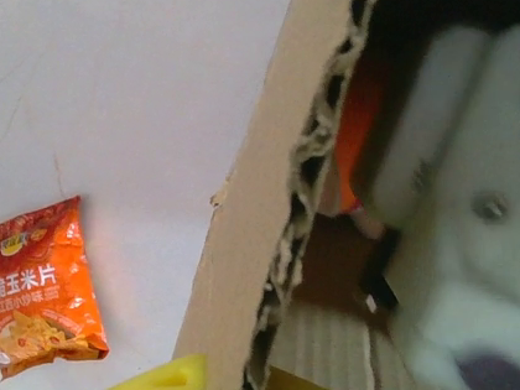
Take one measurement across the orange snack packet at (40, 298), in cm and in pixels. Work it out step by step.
Actual size ≈ 13.0 cm
Opposite edges: (24, 215), (53, 362)
Apparent size = √((53 - 24)² + (362 - 215)²) = 150 px
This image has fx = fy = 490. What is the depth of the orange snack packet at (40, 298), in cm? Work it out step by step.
Distance = focal length · actual size / apparent size = 490 · 13.0 / 150 = 42.5 cm
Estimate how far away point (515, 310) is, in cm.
8.9
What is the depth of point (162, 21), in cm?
38.1
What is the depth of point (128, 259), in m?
0.41
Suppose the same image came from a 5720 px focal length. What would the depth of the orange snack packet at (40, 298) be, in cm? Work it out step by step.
Distance = focal length · actual size / apparent size = 5720 · 13.0 / 150 = 495.7 cm
